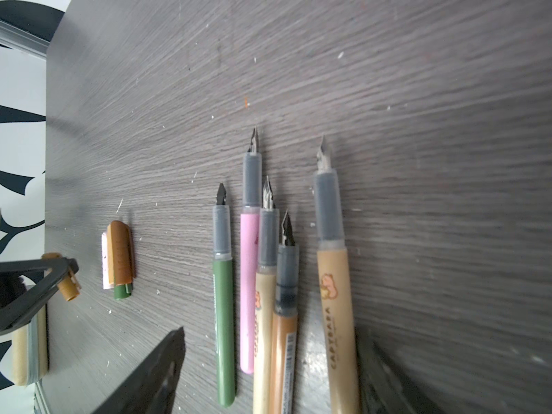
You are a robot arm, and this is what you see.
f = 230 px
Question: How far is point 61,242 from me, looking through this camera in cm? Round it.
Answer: About 41 centimeters.

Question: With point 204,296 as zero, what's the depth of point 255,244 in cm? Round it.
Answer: About -4 centimeters.

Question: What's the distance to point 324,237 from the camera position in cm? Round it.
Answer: About 10 centimeters.

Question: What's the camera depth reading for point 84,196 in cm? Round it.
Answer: About 33 centimeters.

